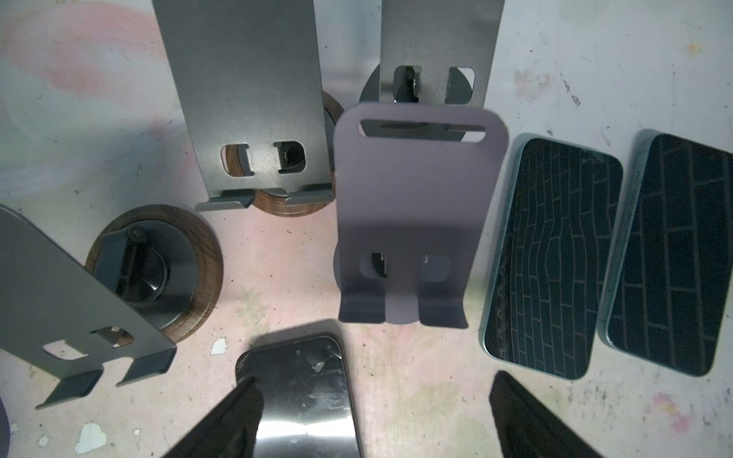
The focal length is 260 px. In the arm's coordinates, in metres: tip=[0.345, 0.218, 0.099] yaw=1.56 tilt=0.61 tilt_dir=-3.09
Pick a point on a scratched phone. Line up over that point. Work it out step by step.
Scratched phone: at (296, 369)
Going straight down, the gripper lands at: (375, 334)
Error right in the image ≈ -0.051 m
Error up in the image ≈ -0.019 m
Image right, in the arm's axes = (cos(yaw), sin(yaw)) = (cos(1.56), sin(1.56)) = (0.011, 1.000)
Image up, in the arm's axes = (-sin(yaw), cos(yaw)) = (-1.000, 0.011)
Move = error right × image right + error up × image up = -0.051 × (0.011, 1.000) + (-0.019) × (-1.000, 0.011) = (0.018, -0.051) m
New position = tip + move = (0.345, 0.218) + (0.018, -0.051) = (0.363, 0.167) m
Distance to move = √(0.018² + (-0.051)²) = 0.054 m
Already lined up (within 0.02 m)? 0.054 ≥ 0.02, so no
